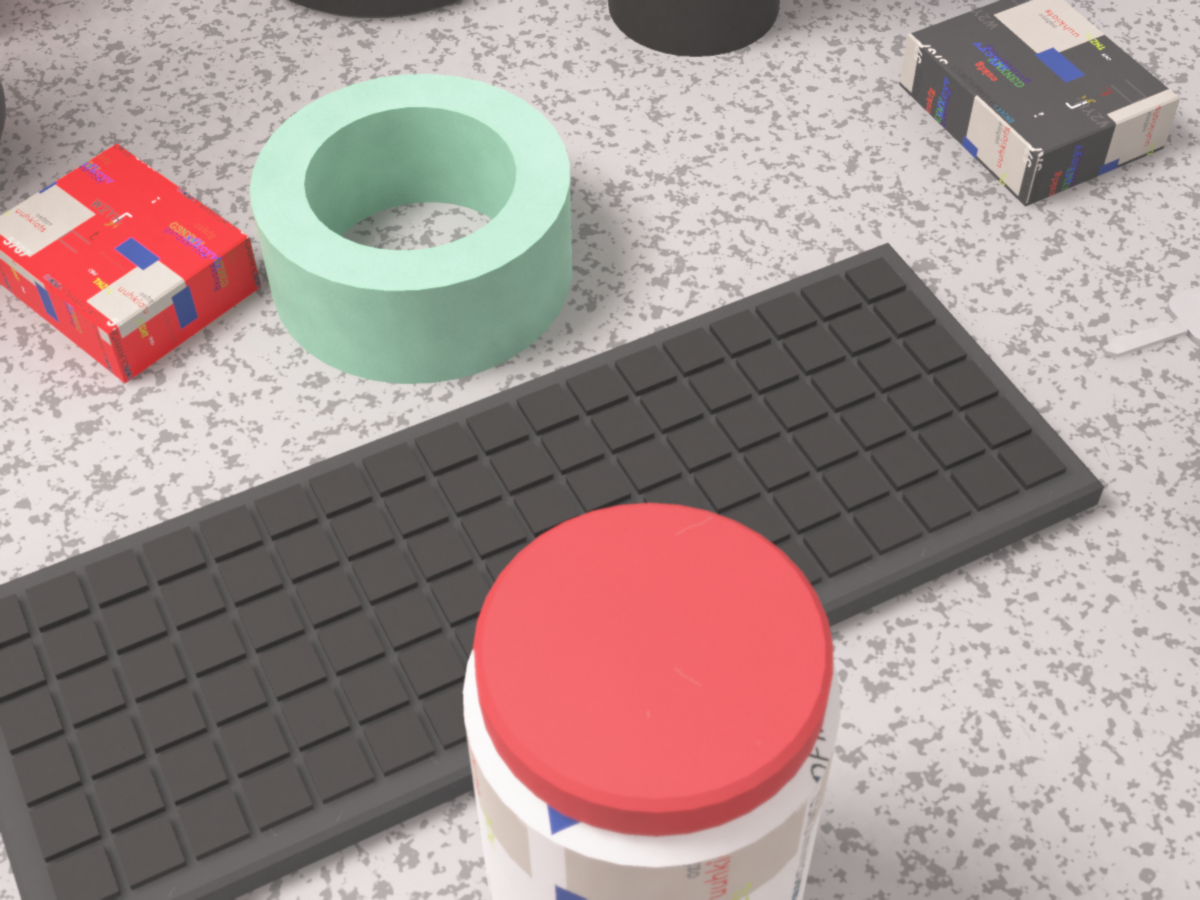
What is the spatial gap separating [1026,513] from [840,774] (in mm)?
111

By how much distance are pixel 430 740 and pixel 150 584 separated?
4.25 inches

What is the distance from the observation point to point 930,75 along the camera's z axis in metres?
0.674

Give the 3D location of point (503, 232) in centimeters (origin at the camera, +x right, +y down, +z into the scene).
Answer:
(-3.4, -7.6, 57.7)

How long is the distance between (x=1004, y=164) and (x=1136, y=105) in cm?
5.5

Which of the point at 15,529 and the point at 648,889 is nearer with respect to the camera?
the point at 648,889

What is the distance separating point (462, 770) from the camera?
0.486 m

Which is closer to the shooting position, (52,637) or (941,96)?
(52,637)

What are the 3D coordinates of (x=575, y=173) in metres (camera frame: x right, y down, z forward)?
(-0.010, -0.111, 0.666)

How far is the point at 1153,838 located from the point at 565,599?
0.226m

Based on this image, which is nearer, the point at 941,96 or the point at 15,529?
the point at 15,529

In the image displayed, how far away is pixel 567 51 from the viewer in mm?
715

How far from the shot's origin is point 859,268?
608mm

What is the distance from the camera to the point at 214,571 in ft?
1.738

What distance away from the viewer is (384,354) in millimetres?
586

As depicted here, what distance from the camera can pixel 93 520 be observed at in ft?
1.837

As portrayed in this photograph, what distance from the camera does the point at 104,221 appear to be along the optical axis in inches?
24.04
